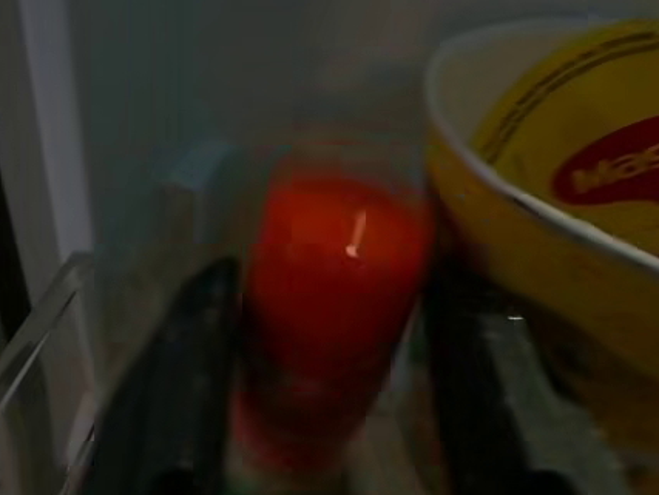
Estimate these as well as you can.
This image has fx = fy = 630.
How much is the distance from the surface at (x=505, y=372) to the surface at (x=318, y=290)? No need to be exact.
~1 inch

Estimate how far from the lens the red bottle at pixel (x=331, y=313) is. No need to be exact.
~3 inches

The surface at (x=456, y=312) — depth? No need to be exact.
~3 inches

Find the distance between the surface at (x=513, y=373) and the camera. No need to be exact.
~3 inches

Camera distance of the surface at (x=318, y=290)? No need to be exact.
~3 inches

